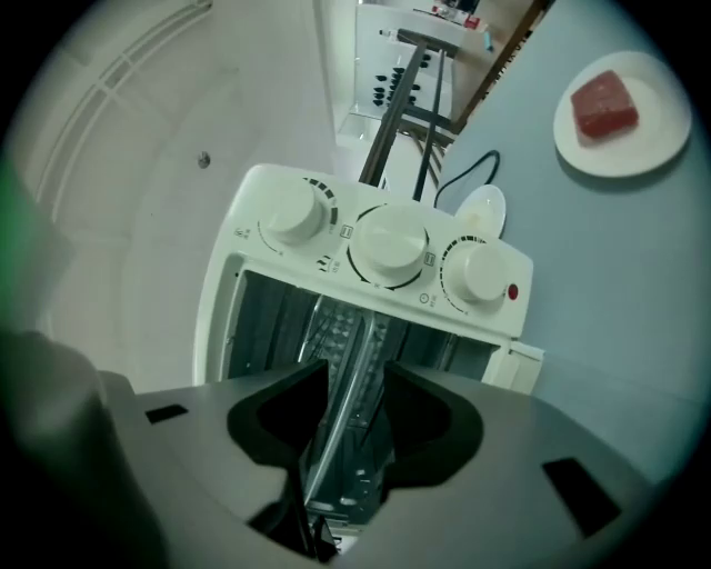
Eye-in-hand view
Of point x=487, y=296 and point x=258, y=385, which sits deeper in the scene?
Point x=487, y=296.
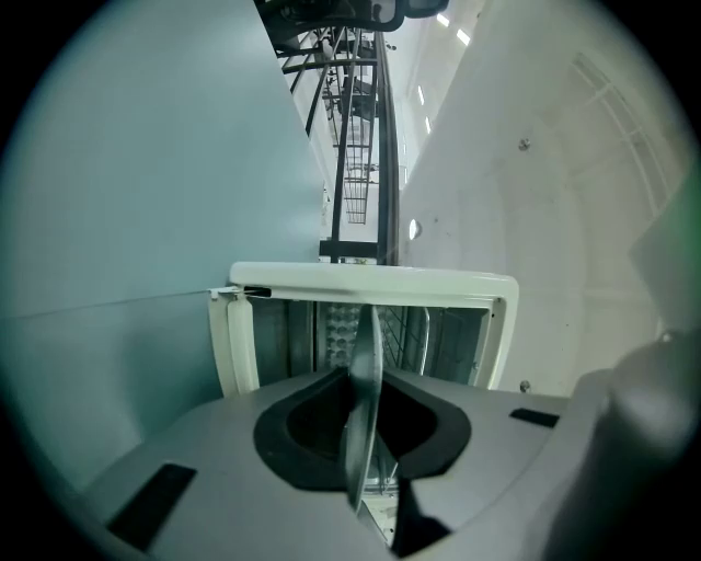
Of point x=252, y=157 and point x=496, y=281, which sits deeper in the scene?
Point x=252, y=157.
